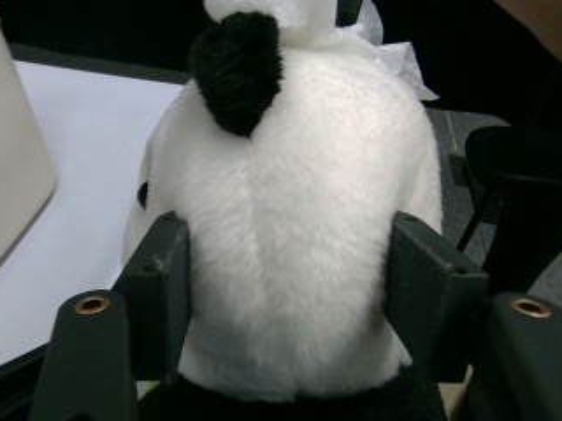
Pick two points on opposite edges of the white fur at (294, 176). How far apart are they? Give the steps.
Physical span ≈ 9.2 cm
Edges: (245, 399), (322, 51)
Span in pixels = sqrt((322 - 245)^2 + (399 - 51)^2) = 356 px
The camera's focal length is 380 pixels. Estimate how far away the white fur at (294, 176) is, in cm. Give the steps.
Depth = focal length * physical span / span in pixels = 380 * 9.2 / 356 = 9.8 cm
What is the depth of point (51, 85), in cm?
44.4
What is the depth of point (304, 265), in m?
0.09
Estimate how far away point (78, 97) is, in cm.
43.3
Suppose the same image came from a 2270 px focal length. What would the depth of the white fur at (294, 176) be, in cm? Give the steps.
Depth = focal length * physical span / span in pixels = 2270 * 9.2 / 356 = 58.7 cm
